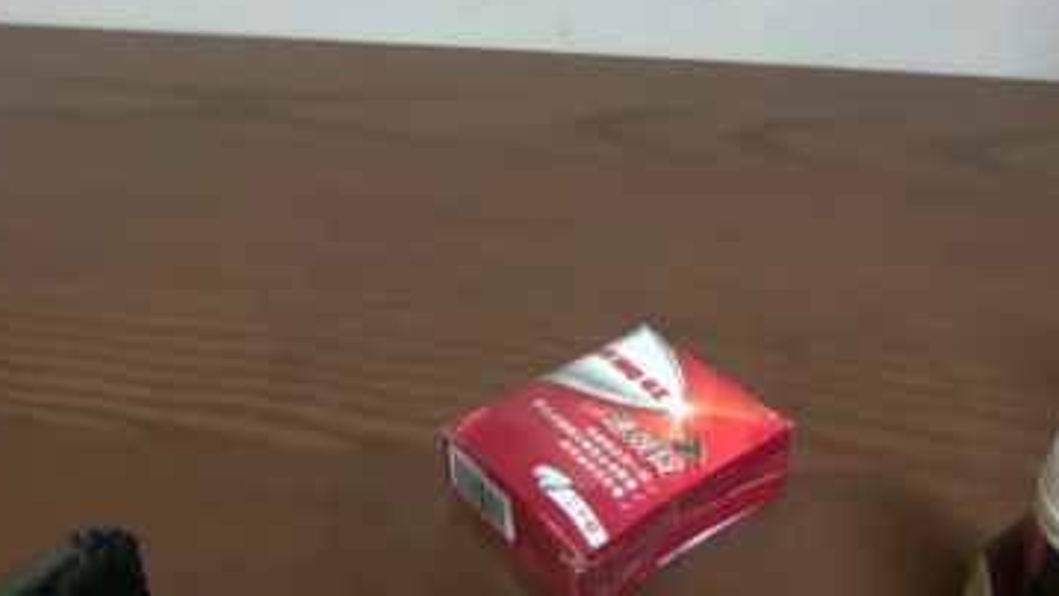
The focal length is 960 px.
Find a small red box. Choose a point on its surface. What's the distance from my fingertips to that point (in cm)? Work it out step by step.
Where the fingertips would meet: at (572, 572), depth: about 9.5 cm
Small red box: at (617, 461), depth: about 28.0 cm
Forward = object depth - fingertip depth = 28.0 - 9.5 = 18.5 cm
Right of the fingertips: about 1.1 cm
Down from the fingertips: about 3.3 cm
Distance = sqrt(forward^2 + right^2 + down^2) = sqrt(18.5^2 + 1.1^2 + 3.3^2) = 18.8 cm
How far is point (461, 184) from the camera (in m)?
0.487
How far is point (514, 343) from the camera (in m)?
0.381
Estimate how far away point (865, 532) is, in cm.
30.6
